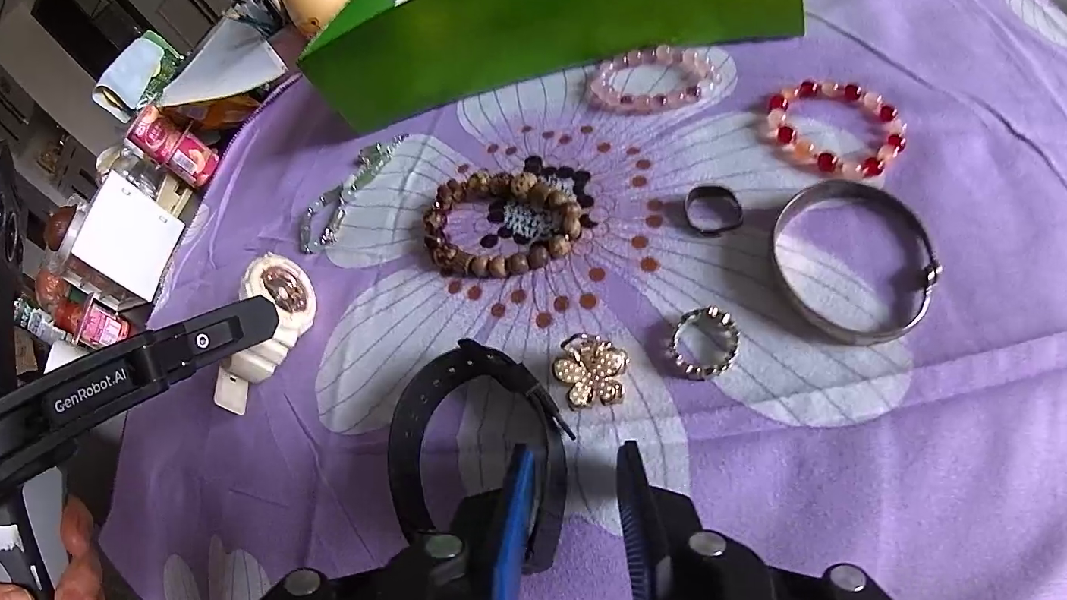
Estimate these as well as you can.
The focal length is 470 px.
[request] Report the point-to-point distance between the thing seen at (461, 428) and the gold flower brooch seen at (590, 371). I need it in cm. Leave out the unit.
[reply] 5.2
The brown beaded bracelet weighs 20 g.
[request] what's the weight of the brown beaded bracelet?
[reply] The brown beaded bracelet weighs 20 g.
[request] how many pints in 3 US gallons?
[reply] 24 pints
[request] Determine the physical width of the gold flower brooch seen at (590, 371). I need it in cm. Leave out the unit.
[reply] 2.1
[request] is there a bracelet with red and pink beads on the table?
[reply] Yes, there's one with red and pale pink beads at the upper right.
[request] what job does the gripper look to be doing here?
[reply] Picking up or sorting jewelry and accessories
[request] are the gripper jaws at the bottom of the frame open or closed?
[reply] The gripper jaws are open, with a gap between them.
